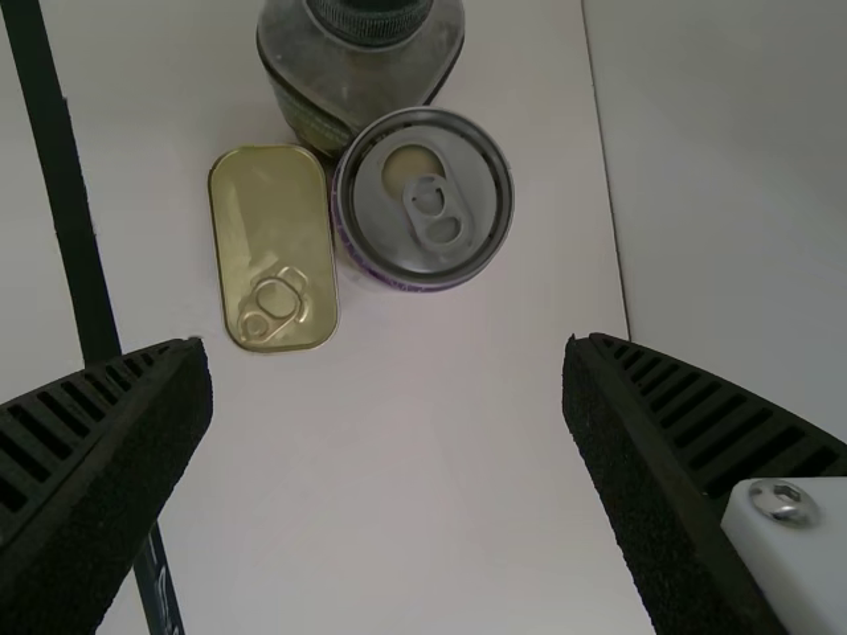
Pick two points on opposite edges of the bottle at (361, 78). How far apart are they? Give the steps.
Actual span ≈ 6.3 cm
Edge pixels: (270, 78), (445, 78)
Span in pixels = 445 - 270 = 175 px
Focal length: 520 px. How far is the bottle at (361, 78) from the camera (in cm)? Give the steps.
Depth = focal length × actual span / span in pixels = 520 × 6.3 / 175 = 18.7 cm
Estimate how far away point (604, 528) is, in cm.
33.9
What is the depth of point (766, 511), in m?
0.060
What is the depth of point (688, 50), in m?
0.247
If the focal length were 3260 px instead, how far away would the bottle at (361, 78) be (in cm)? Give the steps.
Depth = focal length × actual span / span in pixels = 3260 × 6.3 / 175 = 117.4 cm
